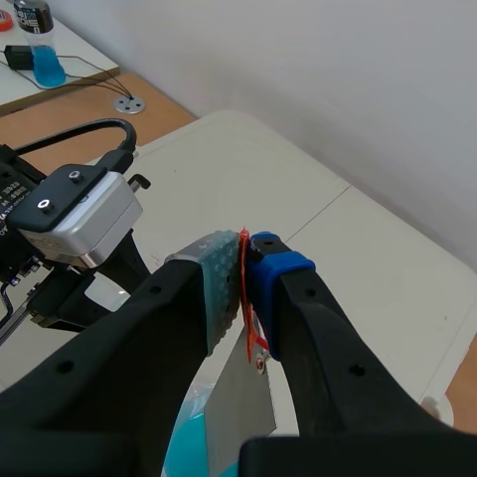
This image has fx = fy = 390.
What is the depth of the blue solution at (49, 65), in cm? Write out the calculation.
Actual size ~ 6.2 cm
Opposite edges: (33, 69), (59, 63)
Size in the image = sqrt((59 - 33)**2 + (69 - 63)**2) = 27 px
Distance = focal length * actual size / size in the image = 390 * 6.2 / 27 = 89.6 cm
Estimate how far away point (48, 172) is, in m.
0.804
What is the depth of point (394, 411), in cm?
5.8
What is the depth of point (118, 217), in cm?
18.4
